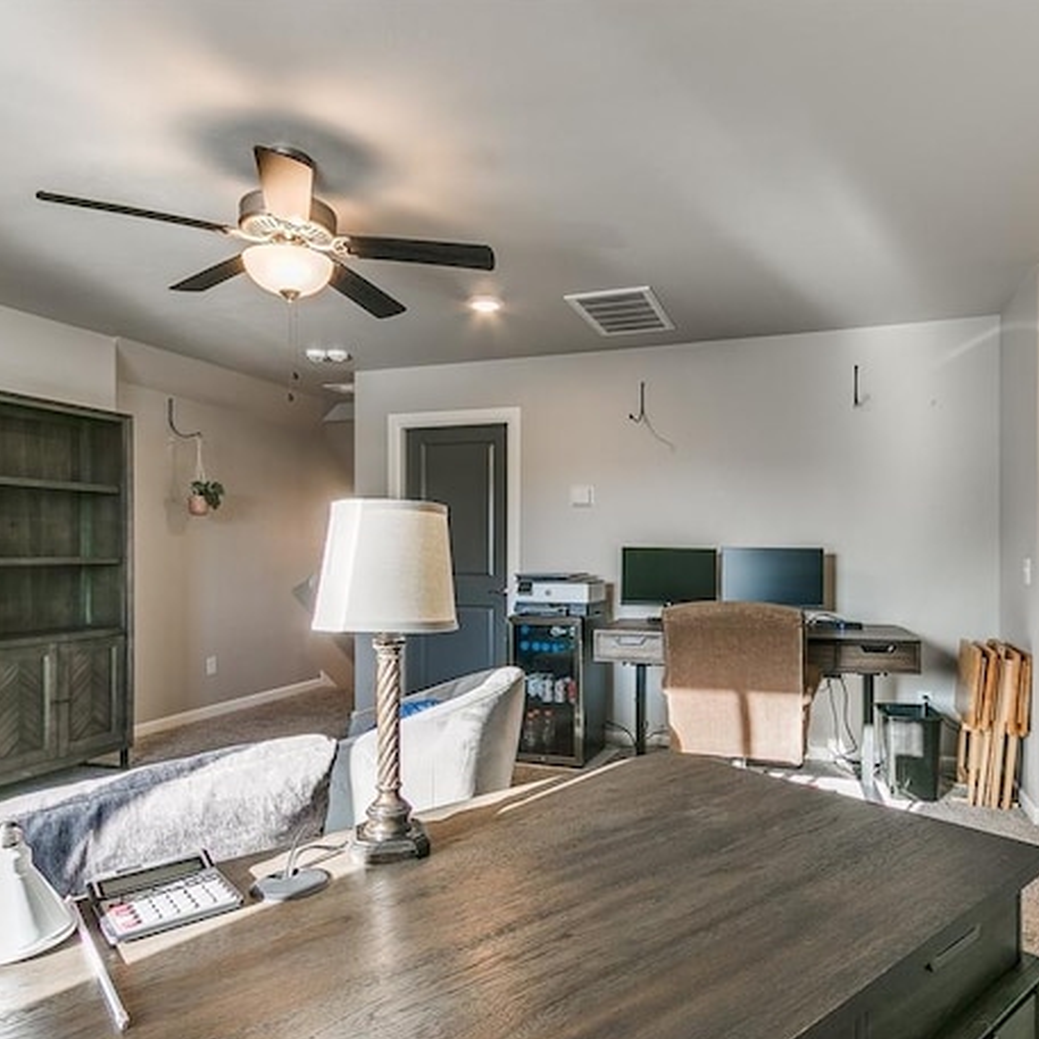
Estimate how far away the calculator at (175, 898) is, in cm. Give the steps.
Endpoints: (98, 926), (235, 885)
True size ≈ 18.2 cm
Apparent size = √((235 − 98)² + (926 − 885)²) = 143 px
Focal length ≈ 790 px
Distance from the camera = focal length × true size / apparent size = 790 × 18.2 / 143 = 100.5 cm
